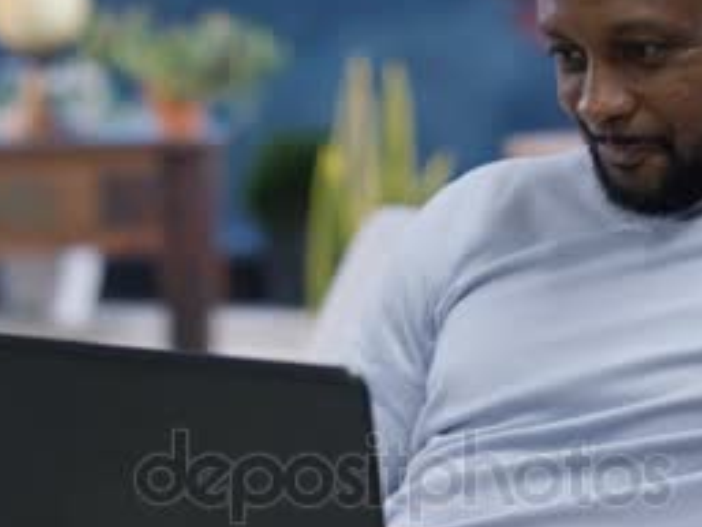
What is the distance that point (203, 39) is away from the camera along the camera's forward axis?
8.60 m

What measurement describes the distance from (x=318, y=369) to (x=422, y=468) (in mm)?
699

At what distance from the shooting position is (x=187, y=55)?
8.56 metres

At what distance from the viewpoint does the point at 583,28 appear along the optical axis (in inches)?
120

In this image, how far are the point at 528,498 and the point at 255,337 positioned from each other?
527 centimetres

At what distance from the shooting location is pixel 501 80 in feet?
35.1

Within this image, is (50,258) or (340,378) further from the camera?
(50,258)

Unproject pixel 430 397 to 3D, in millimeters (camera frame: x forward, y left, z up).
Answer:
(3242, -59, -100)

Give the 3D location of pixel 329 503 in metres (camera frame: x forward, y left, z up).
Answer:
(2.51, 0.01, -0.14)

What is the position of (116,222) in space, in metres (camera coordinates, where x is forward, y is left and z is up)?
(8.37, 0.45, 0.08)

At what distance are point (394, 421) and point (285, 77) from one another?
7.37m

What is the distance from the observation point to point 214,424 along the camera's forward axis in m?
2.58

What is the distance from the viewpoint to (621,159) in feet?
10.1

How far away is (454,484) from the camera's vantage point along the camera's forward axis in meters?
3.13

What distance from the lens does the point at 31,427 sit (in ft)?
8.92

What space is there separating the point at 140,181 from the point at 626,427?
17.6 ft

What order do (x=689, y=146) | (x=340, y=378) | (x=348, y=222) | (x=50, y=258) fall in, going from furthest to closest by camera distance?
(x=50, y=258)
(x=348, y=222)
(x=689, y=146)
(x=340, y=378)

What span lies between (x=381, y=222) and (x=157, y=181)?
3.76 m

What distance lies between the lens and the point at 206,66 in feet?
28.1

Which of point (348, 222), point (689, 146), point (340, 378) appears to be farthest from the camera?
point (348, 222)

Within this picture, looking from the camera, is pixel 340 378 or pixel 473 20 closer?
pixel 340 378

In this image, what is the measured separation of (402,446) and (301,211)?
6.75 meters

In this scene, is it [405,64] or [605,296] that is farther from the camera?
[405,64]
